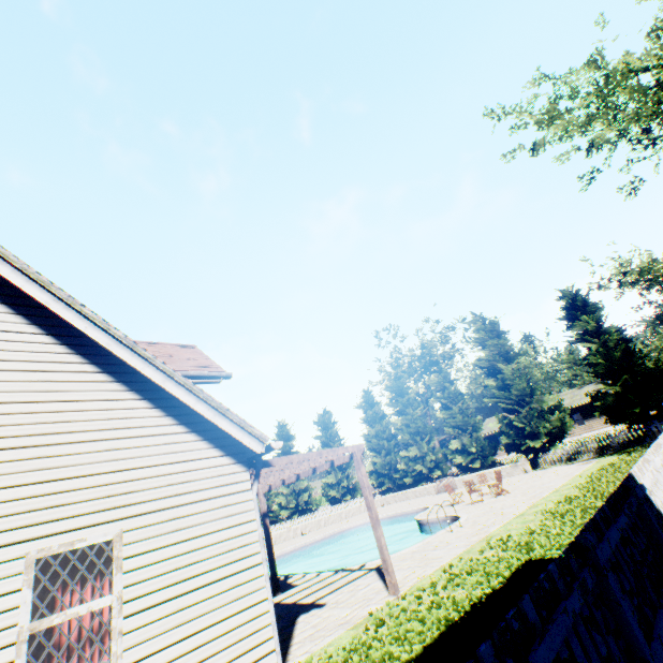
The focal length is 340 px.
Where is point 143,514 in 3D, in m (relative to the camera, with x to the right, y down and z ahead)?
(-2.80, 2.73, 5.12)

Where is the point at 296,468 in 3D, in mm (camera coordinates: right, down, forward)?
(-932, 3659, 9190)

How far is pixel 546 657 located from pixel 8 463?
236 inches

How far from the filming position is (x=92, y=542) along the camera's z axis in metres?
4.62

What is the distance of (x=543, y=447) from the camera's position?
2668 cm

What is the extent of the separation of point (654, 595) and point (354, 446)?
5753 mm

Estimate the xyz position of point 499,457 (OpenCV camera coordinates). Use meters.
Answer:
(23.96, 18.02, 49.18)

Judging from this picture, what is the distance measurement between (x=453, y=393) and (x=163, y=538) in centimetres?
3054

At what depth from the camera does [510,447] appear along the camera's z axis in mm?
28493

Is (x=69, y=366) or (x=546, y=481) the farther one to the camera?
(x=546, y=481)

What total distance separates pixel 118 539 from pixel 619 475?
17044 millimetres

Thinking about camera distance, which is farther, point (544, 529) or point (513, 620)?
point (544, 529)

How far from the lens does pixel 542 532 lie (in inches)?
355

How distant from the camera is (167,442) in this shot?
5807 millimetres

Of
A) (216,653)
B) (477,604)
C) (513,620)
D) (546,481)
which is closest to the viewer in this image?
(513,620)

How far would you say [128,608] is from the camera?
4.53 metres

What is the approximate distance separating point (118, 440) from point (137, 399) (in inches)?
28.2

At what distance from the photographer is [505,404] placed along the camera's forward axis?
29475 millimetres

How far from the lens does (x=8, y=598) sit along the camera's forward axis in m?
3.94

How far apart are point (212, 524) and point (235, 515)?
0.41 meters

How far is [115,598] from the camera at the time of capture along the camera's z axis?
4.53m

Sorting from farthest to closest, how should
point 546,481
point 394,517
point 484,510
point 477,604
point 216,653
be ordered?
point 394,517 → point 546,481 → point 484,510 → point 477,604 → point 216,653
